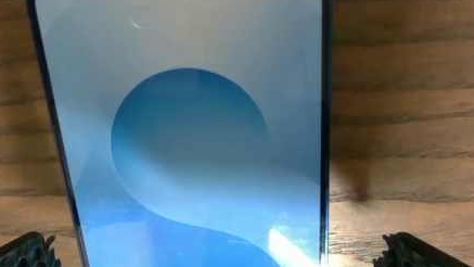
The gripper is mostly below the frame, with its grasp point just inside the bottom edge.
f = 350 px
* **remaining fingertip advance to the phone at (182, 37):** 17 millimeters
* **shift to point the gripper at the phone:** 7 millimeters to the left; 54 millimeters up
